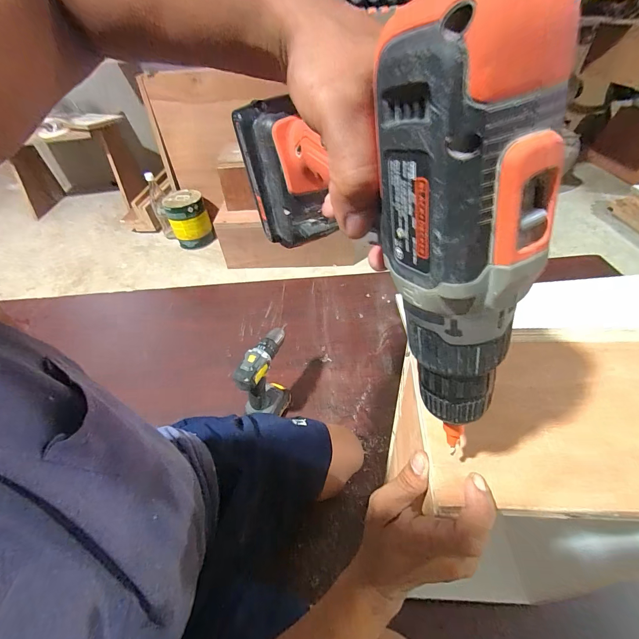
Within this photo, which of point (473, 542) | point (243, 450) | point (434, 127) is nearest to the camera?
point (434, 127)

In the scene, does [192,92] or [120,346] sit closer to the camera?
[120,346]

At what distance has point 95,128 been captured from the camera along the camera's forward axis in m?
1.543

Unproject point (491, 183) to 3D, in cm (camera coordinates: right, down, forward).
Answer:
(5.3, -4.2, 9.8)

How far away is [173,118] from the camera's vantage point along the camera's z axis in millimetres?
1256

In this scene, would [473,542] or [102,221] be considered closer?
[473,542]

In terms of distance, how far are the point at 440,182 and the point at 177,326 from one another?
1.077m

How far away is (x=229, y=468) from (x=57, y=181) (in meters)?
2.151

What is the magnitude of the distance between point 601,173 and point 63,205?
2.920 metres

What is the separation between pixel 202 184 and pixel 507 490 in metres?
1.509

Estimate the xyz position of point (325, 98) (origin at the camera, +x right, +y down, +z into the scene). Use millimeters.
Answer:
(3, -88, 126)

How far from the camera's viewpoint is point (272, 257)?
1273 millimetres

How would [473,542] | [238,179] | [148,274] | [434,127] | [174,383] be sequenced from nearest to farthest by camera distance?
1. [434,127]
2. [473,542]
3. [174,383]
4. [238,179]
5. [148,274]

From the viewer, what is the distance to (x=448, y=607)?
0.583m

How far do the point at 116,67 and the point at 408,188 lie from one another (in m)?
2.064

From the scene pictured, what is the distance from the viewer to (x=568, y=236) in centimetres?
135.2

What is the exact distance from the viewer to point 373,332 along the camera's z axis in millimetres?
1014

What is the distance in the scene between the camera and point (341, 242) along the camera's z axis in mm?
1205

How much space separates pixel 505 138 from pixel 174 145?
5.004ft

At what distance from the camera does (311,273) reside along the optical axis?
1.314m

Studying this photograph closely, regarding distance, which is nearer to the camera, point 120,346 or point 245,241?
point 120,346

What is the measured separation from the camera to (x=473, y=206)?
0.333 ft

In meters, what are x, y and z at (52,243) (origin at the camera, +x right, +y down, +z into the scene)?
(-1.326, -0.382, 1.615)
